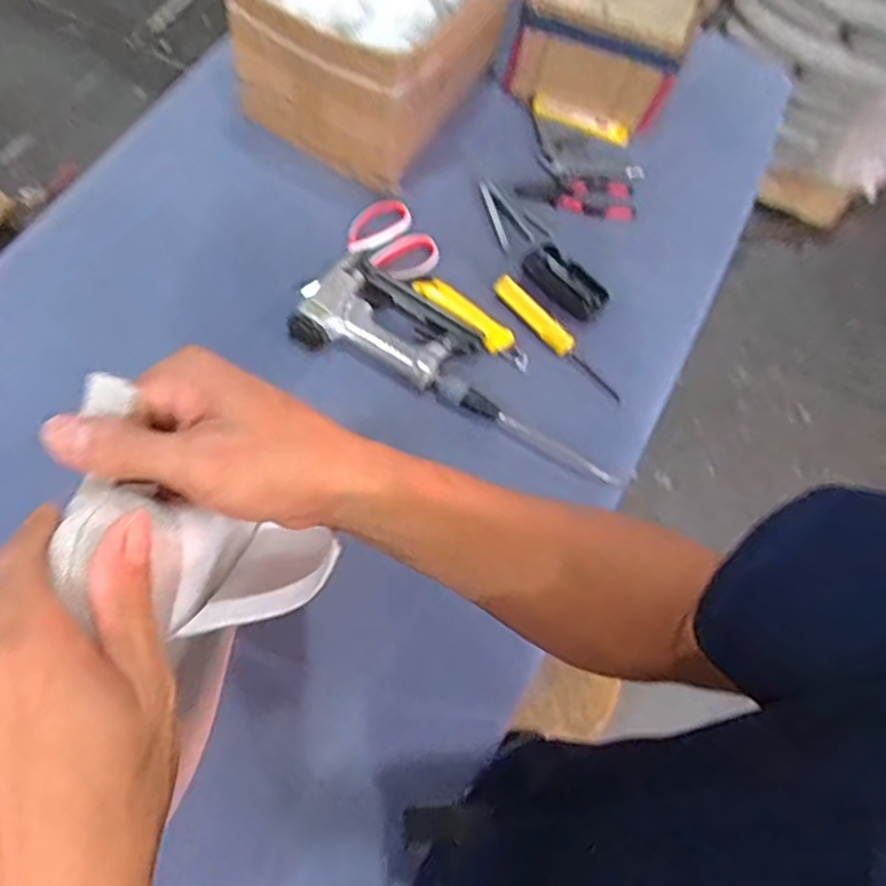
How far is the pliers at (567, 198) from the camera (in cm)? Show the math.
Edge pixels: (513, 188), (636, 211)
Physical size across the view: about 16.7 cm
Size in pixels = sqrt((636 - 513)^2 + (211 - 188)^2) = 125 px
Focal length: about 680 px
Depth = focal length * physical size / size in pixels = 680 * 16.7 / 125 = 90.8 cm
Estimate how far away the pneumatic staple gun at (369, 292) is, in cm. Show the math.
Edge pixels: (302, 285), (433, 388)
Physical size across the view: about 19.1 cm
Size in pixels = sqrt((433 - 302)^2 + (388 - 285)^2) = 167 px
Depth = focal length * physical size / size in pixels = 680 * 19.1 / 167 = 77.8 cm
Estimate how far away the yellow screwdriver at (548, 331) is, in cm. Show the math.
Edge pixels: (497, 279), (620, 400)
Physical size across the view: about 20.7 cm
Size in pixels = sqrt((620 - 497)^2 + (400 - 279)^2) = 173 px
Depth = focal length * physical size / size in pixels = 680 * 20.7 / 173 = 81.4 cm
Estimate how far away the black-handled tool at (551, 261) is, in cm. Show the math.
Edge pixels: (479, 186), (602, 312)
Physical size across the view: about 22.3 cm
Size in pixels = sqrt((602 - 479)^2 + (312 - 186)^2) = 176 px
Depth = focal length * physical size / size in pixels = 680 * 22.3 / 176 = 86.2 cm
